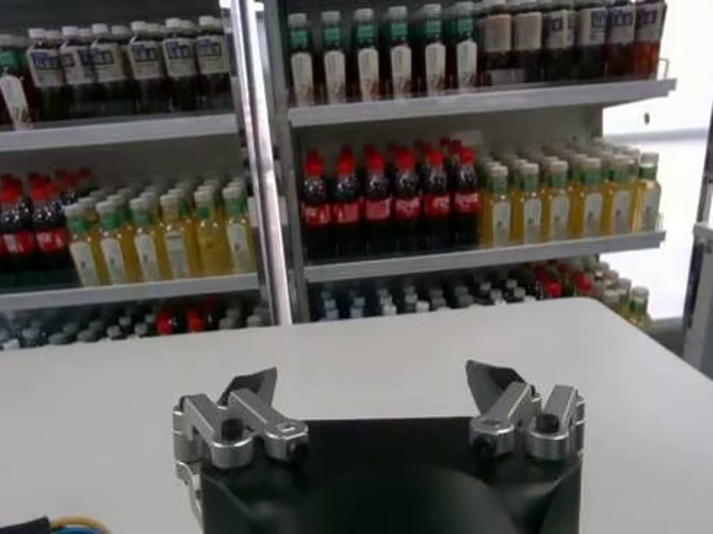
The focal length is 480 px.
What is the distance between the camera and the surface at (286, 395), in meters? Digits only. -> 0.502
distance from camera to the surface at (53, 289), in meters? Digits only. -> 1.124
If you measured straight from the surface at (87, 215) to the surface at (578, 273) with a ruler, what would you get, in meters? Digits only. -> 1.218
i need the depth for the surface at (86, 81)
Report lengths in meters. Digits only. -> 1.051
